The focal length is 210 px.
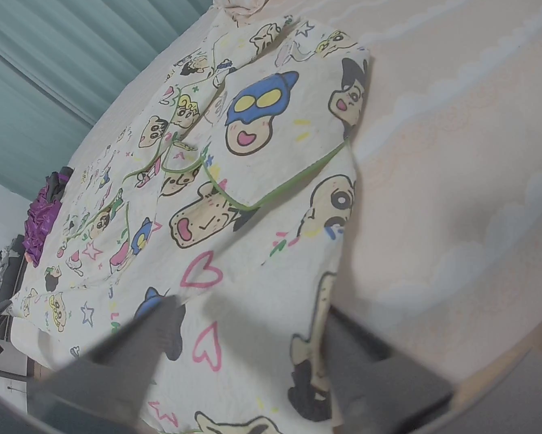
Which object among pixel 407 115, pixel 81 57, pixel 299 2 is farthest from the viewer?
pixel 81 57

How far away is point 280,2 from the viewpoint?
10.96 inches

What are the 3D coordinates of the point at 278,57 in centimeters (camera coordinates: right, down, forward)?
(1.4, -16.2, 18.1)

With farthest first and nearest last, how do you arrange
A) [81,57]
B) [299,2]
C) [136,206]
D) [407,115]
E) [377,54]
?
[81,57] → [299,2] → [136,206] → [377,54] → [407,115]

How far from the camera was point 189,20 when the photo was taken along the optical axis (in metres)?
0.97

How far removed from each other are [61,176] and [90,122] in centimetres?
103.6

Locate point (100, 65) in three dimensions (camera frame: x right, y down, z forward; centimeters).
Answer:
(-119.1, -107.4, 93.6)

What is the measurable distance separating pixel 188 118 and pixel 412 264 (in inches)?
9.16

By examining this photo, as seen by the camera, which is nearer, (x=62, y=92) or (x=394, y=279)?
(x=394, y=279)

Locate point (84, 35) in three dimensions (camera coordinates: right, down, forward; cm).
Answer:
(-122.1, -121.1, 72.3)

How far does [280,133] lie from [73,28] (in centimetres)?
183.8

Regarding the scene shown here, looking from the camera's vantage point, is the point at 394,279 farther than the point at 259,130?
No

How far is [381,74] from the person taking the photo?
117mm

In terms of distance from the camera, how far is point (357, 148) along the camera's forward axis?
0.11 m

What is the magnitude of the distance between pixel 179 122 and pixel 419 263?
238mm

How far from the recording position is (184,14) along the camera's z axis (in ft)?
3.03

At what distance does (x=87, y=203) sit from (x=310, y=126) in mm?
422

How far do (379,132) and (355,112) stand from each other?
17 millimetres

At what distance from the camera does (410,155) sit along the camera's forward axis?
95 millimetres

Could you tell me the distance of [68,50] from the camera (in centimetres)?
74.0

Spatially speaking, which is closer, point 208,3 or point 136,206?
point 136,206

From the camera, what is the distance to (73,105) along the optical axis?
1.05m

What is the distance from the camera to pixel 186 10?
35.72 inches
